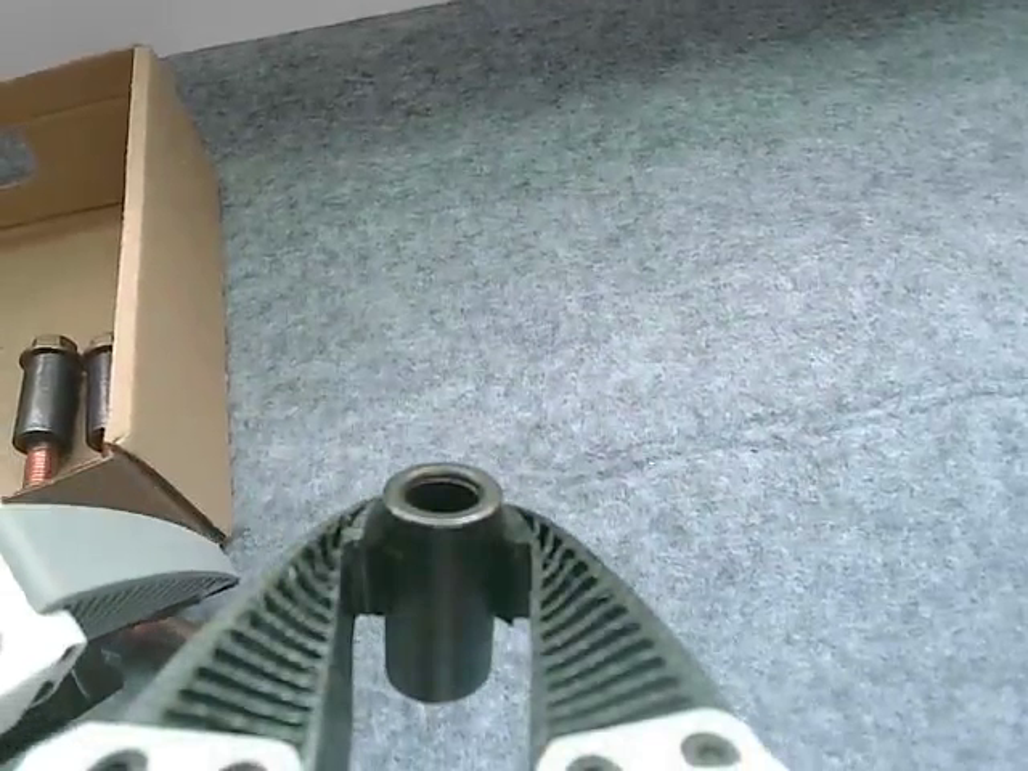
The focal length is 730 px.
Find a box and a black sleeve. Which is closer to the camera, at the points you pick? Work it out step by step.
Box: pixel (153, 289), depth ≈ 22.1 cm
Black sleeve: pixel (437, 593), depth ≈ 11.0 cm
Depths: 11.0 < 22.1
Closer to the camera: black sleeve
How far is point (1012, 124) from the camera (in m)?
0.303
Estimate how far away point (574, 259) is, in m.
0.287
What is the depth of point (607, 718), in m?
0.081
